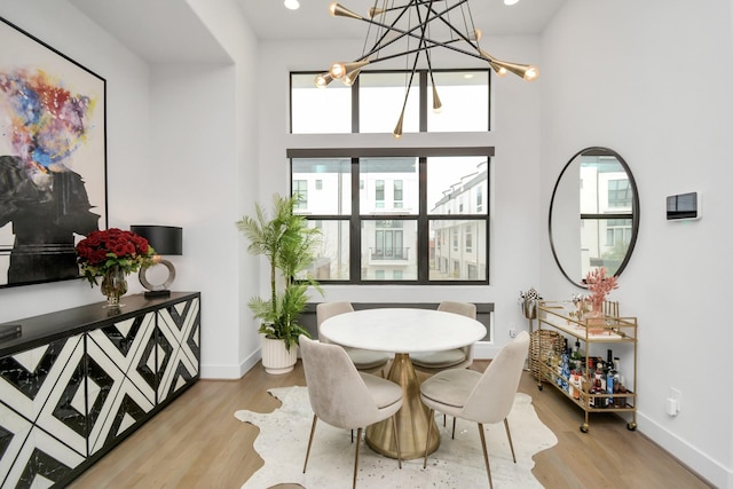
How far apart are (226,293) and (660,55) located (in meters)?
4.01

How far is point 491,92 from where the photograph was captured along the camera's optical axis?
411cm

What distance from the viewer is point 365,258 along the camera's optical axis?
424 cm

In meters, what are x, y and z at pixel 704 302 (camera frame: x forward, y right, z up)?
(2.03, 2.00, -0.34)

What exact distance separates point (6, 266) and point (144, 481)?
152 cm

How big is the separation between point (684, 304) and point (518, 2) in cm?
312

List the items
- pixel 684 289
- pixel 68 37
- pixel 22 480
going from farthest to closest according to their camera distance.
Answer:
pixel 68 37 > pixel 684 289 > pixel 22 480

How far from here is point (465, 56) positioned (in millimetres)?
4062

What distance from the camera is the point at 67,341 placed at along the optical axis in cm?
191

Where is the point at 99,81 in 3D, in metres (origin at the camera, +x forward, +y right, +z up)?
(2.80, -2.18, 1.33)

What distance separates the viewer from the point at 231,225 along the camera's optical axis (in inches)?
136

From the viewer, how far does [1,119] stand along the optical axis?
2047 mm

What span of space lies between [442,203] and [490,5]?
208 centimetres

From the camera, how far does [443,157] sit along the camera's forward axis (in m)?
4.15

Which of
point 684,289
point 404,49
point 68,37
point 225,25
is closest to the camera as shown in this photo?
point 684,289

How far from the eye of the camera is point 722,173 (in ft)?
6.32

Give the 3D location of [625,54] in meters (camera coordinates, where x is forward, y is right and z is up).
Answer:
(2.65, 2.01, 1.47)

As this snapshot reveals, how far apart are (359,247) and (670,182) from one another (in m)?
2.91

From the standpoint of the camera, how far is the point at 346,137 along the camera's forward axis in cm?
408

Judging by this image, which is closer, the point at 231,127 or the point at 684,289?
the point at 684,289

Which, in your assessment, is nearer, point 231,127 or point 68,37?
point 68,37

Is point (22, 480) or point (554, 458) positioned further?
point (554, 458)

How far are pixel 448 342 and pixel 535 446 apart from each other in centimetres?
112
